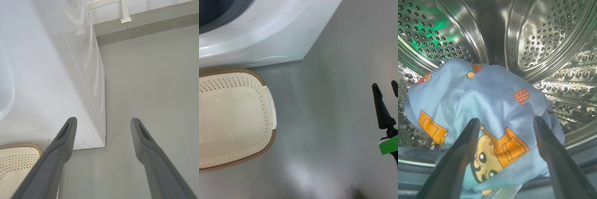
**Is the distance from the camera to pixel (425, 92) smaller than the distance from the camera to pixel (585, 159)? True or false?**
False

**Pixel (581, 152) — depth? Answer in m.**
0.127 m

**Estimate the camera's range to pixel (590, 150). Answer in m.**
0.122 m

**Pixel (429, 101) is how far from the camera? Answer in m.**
0.156 m

